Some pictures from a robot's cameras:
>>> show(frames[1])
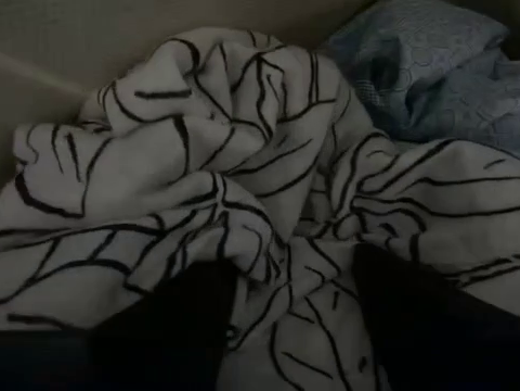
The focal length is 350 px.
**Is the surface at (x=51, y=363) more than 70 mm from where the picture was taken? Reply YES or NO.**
NO

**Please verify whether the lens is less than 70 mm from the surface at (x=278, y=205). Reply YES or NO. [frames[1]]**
NO

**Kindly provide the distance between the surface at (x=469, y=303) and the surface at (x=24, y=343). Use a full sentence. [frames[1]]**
The real-world distance between the surface at (x=469, y=303) and the surface at (x=24, y=343) is approximately 72 mm.

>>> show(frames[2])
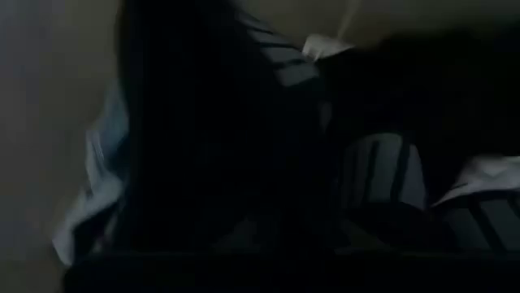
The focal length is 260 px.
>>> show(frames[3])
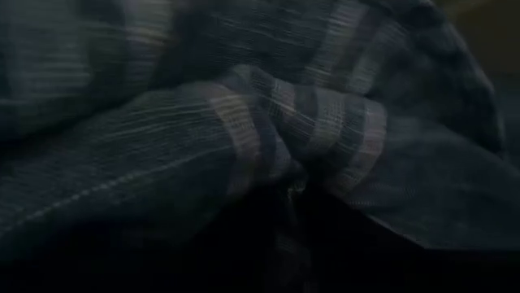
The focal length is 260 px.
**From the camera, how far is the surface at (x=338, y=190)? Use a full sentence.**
From the lens, the surface at (x=338, y=190) is about 98 mm away.

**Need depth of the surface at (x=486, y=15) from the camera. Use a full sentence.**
The z-distance from the camera to the surface at (x=486, y=15) is 210 mm.

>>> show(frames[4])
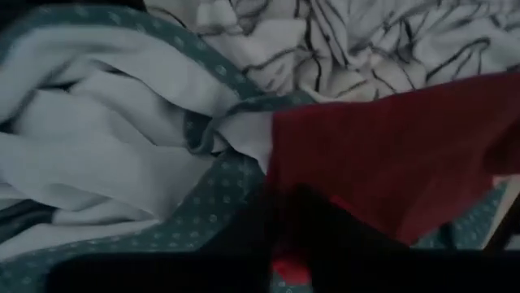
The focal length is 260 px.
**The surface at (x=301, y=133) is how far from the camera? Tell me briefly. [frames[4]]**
The depth of the surface at (x=301, y=133) is 105 mm.

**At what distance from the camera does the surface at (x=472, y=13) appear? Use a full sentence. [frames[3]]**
From the lens, the surface at (x=472, y=13) is about 206 mm away.

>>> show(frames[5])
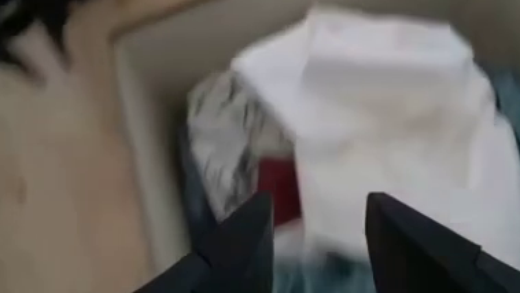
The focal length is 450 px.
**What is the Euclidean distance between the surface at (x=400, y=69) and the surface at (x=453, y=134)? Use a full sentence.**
The surface at (x=400, y=69) and the surface at (x=453, y=134) are 44 mm apart.

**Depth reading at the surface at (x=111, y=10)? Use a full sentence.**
The surface at (x=111, y=10) appears at a camera distance of 580 mm.

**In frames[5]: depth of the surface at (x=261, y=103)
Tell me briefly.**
The surface at (x=261, y=103) sits 261 mm from the camera.

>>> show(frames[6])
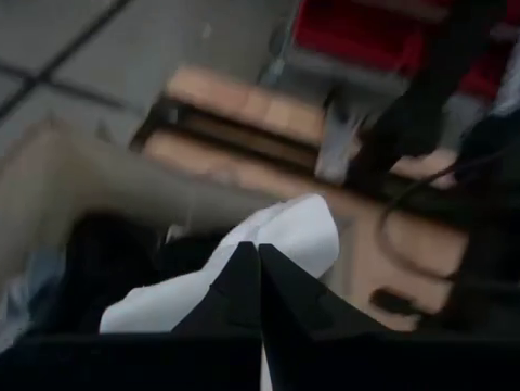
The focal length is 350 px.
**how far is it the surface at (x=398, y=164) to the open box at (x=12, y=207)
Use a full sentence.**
Measured point to point, the surface at (x=398, y=164) and the open box at (x=12, y=207) are 611 mm apart.

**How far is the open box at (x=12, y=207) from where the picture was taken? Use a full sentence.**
The z-distance from the camera to the open box at (x=12, y=207) is 282 mm.

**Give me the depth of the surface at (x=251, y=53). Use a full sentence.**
Measured from the camera, the surface at (x=251, y=53) is 2322 mm away.

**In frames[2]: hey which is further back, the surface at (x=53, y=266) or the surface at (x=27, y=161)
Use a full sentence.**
From the camera's viewpoint, the farther of the surface at (x=53, y=266) and the surface at (x=27, y=161) is the surface at (x=53, y=266).

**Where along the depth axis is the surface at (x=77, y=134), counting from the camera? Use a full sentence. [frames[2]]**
Relative to the camera, the surface at (x=77, y=134) sits at a depth of 173 mm.

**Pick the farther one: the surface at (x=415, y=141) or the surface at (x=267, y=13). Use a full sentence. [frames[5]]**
Of the surface at (x=415, y=141) and the surface at (x=267, y=13), the one sitting further away is the surface at (x=267, y=13).

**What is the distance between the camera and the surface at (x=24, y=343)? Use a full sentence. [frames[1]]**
The z-distance from the camera to the surface at (x=24, y=343) is 35 mm.

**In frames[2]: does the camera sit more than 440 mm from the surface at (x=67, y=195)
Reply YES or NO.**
NO

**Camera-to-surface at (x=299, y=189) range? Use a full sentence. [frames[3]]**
The camera sees the surface at (x=299, y=189) at a depth of 92 mm.

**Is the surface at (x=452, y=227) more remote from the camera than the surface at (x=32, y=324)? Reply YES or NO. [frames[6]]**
YES

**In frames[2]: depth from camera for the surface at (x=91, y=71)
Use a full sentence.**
The image puts the surface at (x=91, y=71) at a depth of 167 mm.

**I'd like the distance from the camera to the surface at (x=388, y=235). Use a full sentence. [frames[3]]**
Relative to the camera, the surface at (x=388, y=235) sits at a depth of 63 mm.

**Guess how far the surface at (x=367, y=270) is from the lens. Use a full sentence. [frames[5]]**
The range from the camera to the surface at (x=367, y=270) is 220 mm.

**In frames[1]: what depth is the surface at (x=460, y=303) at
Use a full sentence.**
Relative to the camera, the surface at (x=460, y=303) sits at a depth of 66 mm.

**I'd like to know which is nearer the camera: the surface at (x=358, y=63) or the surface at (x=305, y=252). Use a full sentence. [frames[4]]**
Between the surface at (x=358, y=63) and the surface at (x=305, y=252), the one more in the foreground is the surface at (x=305, y=252).

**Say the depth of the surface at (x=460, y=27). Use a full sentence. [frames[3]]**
Along the camera's viewing axis, the surface at (x=460, y=27) is 204 mm out.

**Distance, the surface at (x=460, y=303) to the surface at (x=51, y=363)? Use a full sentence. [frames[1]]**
The distance of the surface at (x=460, y=303) from the surface at (x=51, y=363) is about 67 mm.

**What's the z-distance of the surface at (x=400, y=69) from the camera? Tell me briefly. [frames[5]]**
The surface at (x=400, y=69) sits 236 mm from the camera.

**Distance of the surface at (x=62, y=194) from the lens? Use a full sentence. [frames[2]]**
The estimated depth of the surface at (x=62, y=194) from the camera is 178 mm.

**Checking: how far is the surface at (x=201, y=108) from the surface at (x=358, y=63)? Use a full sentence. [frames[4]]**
From the surface at (x=201, y=108) to the surface at (x=358, y=63) it is 66 mm.

